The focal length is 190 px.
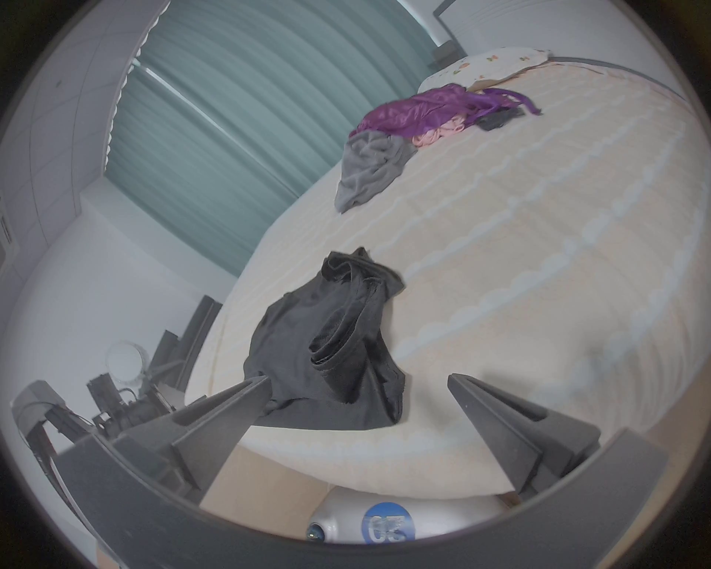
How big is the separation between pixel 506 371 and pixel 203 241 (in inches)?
112.03

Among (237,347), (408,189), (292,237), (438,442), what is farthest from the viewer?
(292,237)

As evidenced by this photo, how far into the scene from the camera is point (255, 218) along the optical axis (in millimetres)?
1799

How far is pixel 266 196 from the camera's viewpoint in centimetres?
163.2

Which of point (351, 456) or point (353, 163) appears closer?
point (351, 456)

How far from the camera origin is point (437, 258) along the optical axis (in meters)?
0.190

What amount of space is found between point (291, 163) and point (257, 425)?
69.41 inches

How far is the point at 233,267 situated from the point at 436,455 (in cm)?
285.9

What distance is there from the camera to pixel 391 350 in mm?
168

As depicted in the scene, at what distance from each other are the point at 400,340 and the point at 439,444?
0.295 ft

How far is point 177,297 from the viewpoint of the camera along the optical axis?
1.985 meters

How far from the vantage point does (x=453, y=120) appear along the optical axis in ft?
1.048

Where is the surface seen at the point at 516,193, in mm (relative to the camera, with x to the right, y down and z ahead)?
(173, -97, 155)

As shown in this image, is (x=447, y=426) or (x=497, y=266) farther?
(x=497, y=266)

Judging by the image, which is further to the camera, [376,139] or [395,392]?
[376,139]

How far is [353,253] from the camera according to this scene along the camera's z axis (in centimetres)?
27.8

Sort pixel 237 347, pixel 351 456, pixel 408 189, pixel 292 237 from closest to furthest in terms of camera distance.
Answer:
pixel 351 456 < pixel 408 189 < pixel 237 347 < pixel 292 237

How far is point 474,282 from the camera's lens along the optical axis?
0.147 metres

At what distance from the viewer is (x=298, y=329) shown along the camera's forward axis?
26.3 cm

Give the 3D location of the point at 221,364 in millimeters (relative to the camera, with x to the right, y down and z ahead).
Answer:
(-407, 242, 487)

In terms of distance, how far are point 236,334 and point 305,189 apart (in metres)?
1.475

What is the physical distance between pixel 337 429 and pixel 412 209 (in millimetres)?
288

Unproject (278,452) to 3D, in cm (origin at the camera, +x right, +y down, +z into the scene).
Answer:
(-9.4, 20.6, 17.9)
